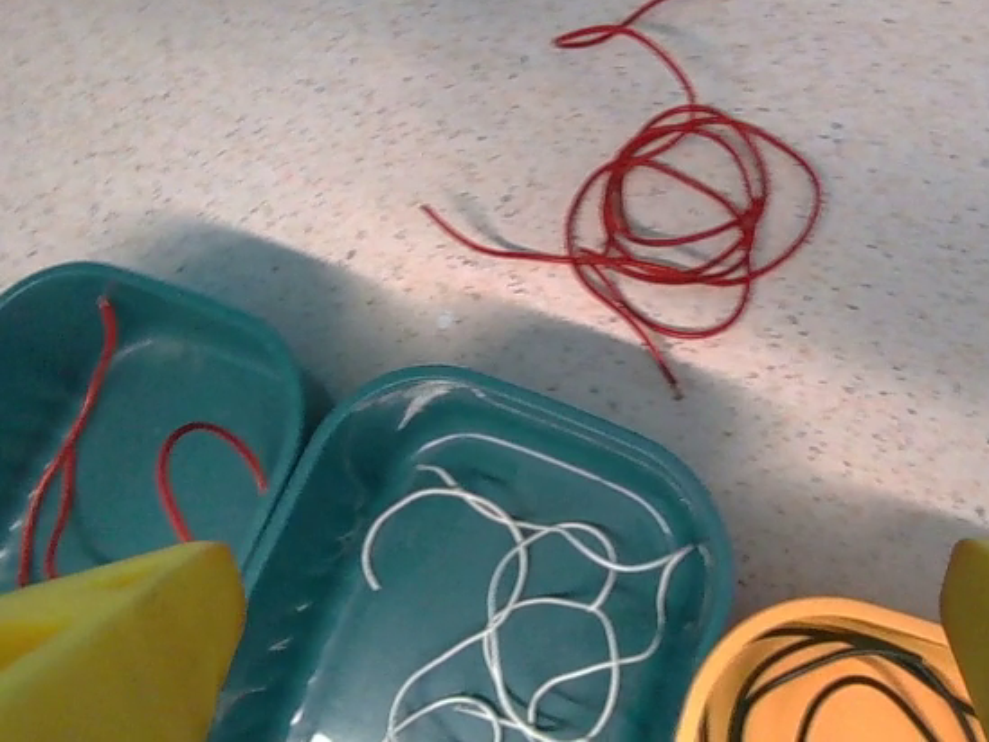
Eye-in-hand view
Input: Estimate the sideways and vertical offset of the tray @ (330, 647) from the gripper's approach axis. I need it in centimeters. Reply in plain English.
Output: The in-plane displacement from the gripper axis to the tray @ (330, 647) amounts to 10.9 centimeters left and 19.0 centimeters down.
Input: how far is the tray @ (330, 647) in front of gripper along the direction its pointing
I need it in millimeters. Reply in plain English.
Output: For the fingertips to be even with the tray @ (330, 647), the arm must advance 139 millimeters.
